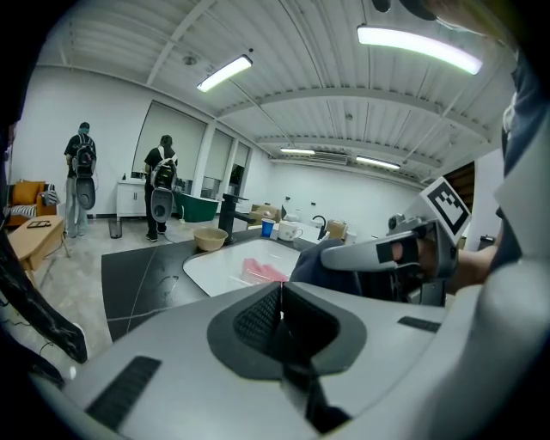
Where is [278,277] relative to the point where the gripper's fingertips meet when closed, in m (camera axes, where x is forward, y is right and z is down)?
(0.248, -0.006, 0.115)

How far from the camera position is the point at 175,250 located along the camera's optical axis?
330 millimetres

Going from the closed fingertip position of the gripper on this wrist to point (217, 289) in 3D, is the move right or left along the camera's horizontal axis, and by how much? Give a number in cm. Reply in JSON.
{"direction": "left", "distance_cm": 13.6}

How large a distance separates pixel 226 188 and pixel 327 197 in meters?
3.729

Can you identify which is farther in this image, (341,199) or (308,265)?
(341,199)

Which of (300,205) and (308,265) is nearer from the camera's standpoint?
(308,265)

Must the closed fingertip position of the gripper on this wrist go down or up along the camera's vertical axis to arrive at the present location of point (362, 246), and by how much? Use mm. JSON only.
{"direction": "up", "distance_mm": 27}

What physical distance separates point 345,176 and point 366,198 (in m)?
1.139

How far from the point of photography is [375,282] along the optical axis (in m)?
0.125

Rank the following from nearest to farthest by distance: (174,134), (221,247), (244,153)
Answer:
(221,247)
(174,134)
(244,153)

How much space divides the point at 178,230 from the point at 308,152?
4.081 metres

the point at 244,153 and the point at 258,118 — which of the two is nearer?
the point at 258,118

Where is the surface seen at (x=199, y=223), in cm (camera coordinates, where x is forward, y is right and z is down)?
(287.7, -188.3, 11.2)

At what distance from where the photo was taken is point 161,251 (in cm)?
29.7

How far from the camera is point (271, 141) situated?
13.206ft

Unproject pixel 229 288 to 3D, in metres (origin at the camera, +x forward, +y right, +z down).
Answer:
(0.259, -0.108, 0.154)

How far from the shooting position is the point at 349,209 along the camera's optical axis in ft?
14.606

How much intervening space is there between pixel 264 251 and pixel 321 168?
5078 mm

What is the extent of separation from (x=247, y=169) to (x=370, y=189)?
4627mm

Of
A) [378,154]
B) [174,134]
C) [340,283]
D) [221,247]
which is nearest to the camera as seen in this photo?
[340,283]

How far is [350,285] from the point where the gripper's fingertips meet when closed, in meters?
0.078

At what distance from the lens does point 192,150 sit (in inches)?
115.55

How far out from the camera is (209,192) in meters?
3.927

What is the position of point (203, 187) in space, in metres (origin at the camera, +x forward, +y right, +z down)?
(3.673, -2.314, -0.986)

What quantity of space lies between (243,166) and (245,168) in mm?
96

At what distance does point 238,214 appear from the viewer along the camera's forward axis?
46.0 cm

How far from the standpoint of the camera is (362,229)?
4.262 metres
